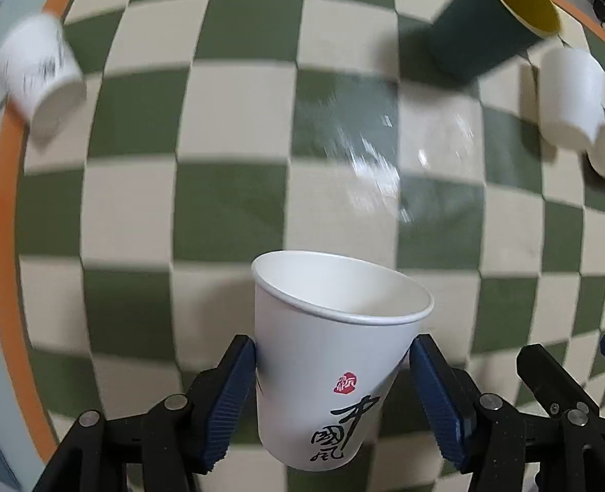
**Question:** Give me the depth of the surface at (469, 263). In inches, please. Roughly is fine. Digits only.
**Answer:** 8

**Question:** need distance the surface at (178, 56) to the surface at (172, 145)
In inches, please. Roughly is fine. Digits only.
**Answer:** 3

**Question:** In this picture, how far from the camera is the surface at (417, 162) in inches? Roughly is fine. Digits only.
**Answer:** 8

